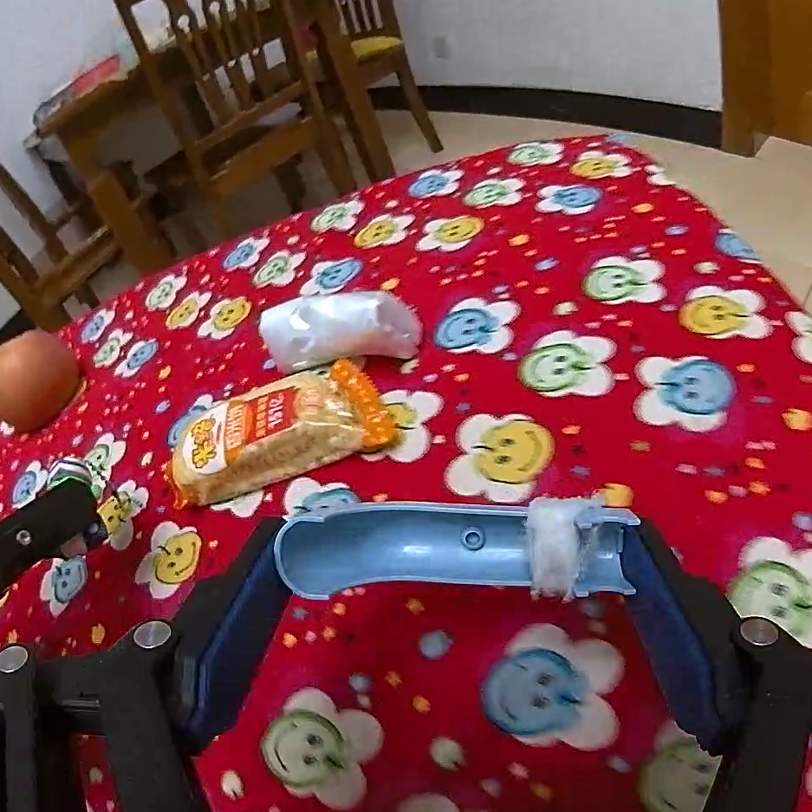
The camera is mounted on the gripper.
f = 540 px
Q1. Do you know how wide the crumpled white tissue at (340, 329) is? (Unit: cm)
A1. 2.8 centimetres

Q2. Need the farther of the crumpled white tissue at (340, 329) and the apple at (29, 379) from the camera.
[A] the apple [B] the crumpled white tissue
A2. A

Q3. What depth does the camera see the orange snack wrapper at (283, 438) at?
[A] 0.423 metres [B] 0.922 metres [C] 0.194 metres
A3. C

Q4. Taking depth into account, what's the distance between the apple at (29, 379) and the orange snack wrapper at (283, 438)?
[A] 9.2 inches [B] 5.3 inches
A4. A

